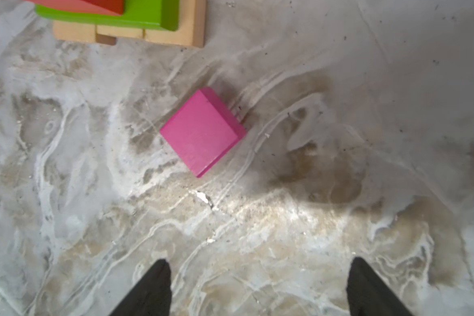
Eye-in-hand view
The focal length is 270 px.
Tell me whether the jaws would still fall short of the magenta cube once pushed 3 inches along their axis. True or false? false
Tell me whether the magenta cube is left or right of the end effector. left
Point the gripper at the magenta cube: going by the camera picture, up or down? up
